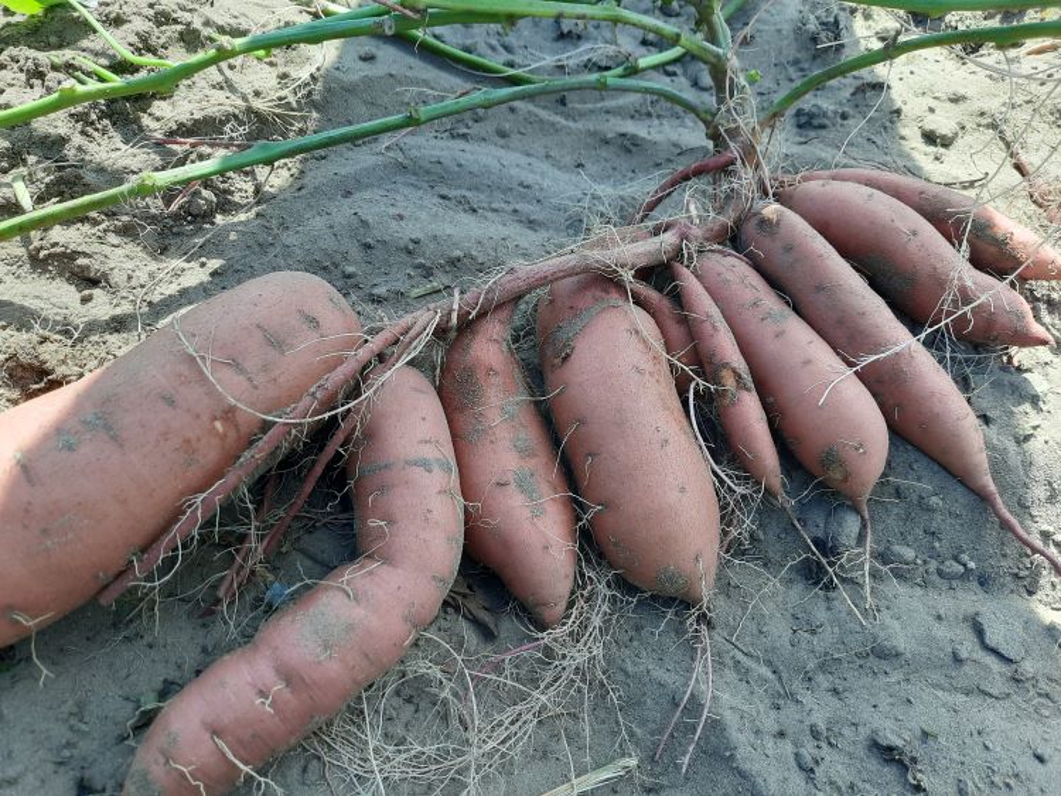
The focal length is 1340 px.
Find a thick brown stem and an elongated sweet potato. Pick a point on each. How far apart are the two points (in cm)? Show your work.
Thick brown stem: at (391, 338), depth: about 61.5 cm
Elongated sweet potato: at (509, 470), depth: about 61.1 cm
Gap across the image: about 8.1 cm
Depth gap = 61.5 - 61.1 = 0.4 cm
Straight-line distance = sqrt(gap across the image^2 + depth gap^2) = sqrt(8.1^2 + 0.4^2) = 8.1 cm
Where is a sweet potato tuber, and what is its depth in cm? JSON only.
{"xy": [628, 437], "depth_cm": 60.8}
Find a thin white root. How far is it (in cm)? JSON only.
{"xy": [33, 641], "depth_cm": 55.1}
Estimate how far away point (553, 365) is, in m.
0.643
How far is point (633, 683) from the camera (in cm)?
58.7
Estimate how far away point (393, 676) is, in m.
0.579
